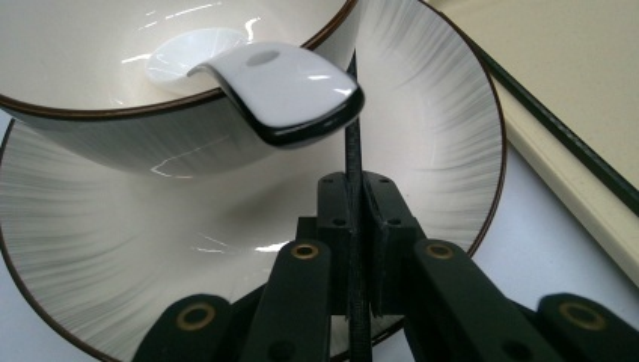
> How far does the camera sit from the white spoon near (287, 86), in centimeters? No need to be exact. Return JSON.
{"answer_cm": 5}
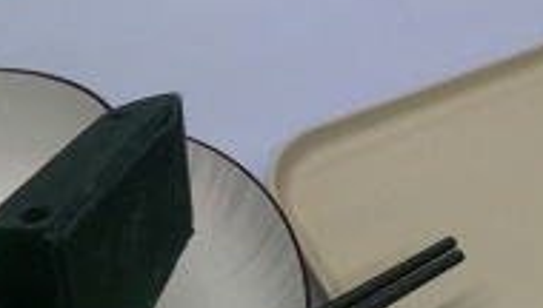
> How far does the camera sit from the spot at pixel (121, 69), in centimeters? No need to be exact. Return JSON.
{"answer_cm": 34}
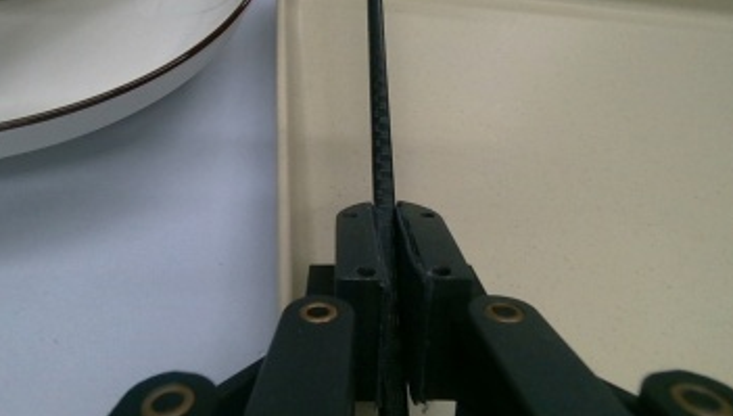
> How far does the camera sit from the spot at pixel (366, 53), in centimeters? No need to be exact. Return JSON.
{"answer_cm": 17}
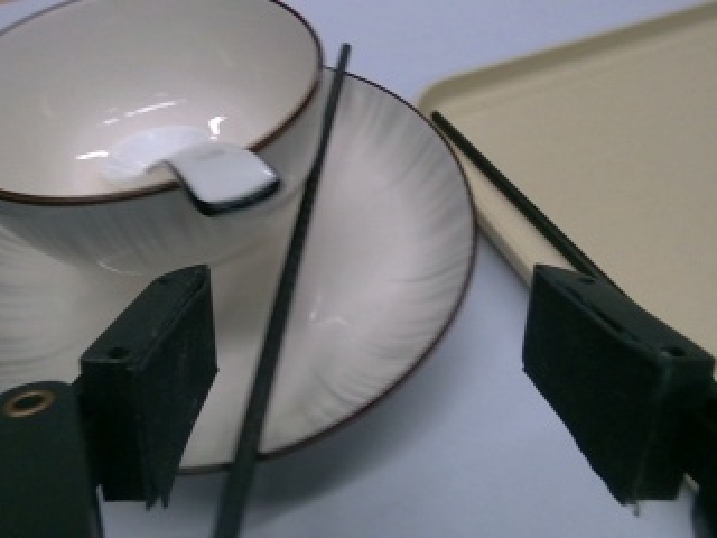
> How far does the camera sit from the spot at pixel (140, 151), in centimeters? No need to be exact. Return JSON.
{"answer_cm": 18}
